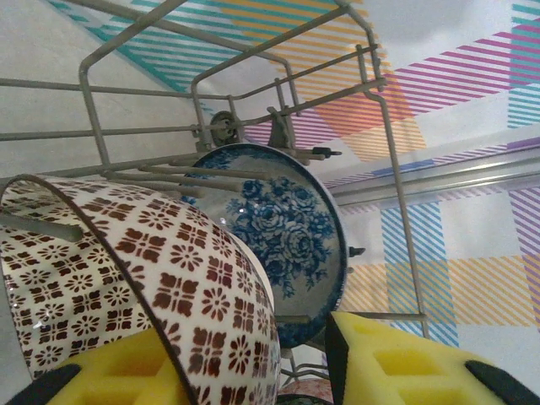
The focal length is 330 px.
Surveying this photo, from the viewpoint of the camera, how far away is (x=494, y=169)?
17.49 inches

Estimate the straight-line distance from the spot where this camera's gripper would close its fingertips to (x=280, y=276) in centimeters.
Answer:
11.9

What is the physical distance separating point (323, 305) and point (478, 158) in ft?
1.31

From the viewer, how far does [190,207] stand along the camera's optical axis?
92 mm

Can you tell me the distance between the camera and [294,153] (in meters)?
0.27

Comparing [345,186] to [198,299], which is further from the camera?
[345,186]

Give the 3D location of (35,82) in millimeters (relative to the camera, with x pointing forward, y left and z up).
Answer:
(190, 133, 70)

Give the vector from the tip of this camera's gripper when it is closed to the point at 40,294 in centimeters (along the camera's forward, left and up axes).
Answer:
(4.1, 9.3, -0.2)

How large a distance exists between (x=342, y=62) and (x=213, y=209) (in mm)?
175

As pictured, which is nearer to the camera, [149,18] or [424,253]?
[149,18]

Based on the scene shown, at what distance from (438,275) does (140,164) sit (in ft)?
1.46

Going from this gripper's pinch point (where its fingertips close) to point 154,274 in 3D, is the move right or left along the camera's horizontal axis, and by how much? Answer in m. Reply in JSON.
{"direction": "left", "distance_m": 0.022}

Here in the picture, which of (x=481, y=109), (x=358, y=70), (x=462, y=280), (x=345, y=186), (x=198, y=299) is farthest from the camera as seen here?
(x=345, y=186)

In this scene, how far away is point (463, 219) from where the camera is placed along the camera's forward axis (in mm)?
476

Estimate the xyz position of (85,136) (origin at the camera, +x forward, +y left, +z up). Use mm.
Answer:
(215, 118, 44)

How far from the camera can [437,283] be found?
1.554ft

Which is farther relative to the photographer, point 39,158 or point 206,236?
point 39,158

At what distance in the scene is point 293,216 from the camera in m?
0.21

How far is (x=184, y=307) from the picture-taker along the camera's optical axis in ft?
0.20

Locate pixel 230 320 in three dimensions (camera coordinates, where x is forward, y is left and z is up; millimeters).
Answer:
(70, 7, -25)

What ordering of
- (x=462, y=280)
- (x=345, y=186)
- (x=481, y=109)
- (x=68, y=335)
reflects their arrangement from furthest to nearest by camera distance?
(x=345, y=186)
(x=462, y=280)
(x=481, y=109)
(x=68, y=335)

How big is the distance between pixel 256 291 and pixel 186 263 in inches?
0.90

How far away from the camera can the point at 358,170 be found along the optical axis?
504 millimetres

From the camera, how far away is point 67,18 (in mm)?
222

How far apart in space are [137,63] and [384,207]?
42.2 cm

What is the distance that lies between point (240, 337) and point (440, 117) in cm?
37.9

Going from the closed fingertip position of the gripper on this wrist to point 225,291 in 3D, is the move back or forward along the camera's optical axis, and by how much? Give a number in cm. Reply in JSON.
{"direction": "back", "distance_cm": 2.0}
